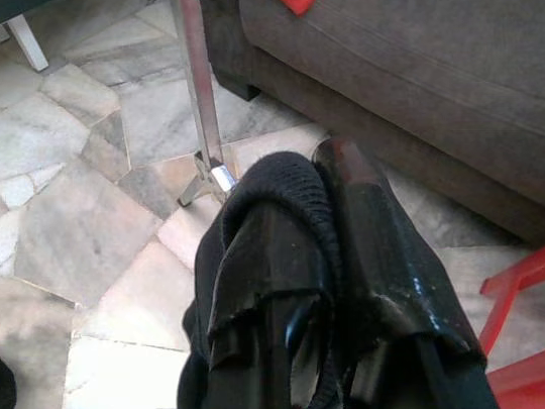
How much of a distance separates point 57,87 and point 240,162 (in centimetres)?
61.0

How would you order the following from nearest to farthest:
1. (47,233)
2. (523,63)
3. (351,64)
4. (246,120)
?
(523,63)
(351,64)
(47,233)
(246,120)

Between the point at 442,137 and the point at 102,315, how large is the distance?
0.686 metres

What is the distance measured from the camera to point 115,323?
0.761m

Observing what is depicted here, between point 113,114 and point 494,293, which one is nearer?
point 494,293

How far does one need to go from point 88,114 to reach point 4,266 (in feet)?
1.454

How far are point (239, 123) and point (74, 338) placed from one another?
0.608 meters

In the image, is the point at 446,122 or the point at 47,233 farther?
the point at 47,233

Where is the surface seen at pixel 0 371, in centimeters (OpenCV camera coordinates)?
(-42.6, 26.0, 63.6)

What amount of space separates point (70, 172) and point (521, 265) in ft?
3.131

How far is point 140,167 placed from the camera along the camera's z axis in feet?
3.171

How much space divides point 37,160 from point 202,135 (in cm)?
70.5

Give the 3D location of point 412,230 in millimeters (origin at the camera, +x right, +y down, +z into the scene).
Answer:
(23, 4, 69)

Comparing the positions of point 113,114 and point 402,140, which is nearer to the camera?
point 402,140

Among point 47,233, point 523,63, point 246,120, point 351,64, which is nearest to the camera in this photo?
point 523,63

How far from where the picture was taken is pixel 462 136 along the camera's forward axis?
64.5 cm

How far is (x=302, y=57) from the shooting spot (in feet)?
2.475

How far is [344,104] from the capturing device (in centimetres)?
80.0

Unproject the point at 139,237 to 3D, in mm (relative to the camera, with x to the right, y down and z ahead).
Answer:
(-280, 69, 860)

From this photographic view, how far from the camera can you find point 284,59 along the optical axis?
2.632 feet

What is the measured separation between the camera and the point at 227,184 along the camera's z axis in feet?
1.732

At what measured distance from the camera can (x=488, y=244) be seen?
33.38 inches

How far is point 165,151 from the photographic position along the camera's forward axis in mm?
992
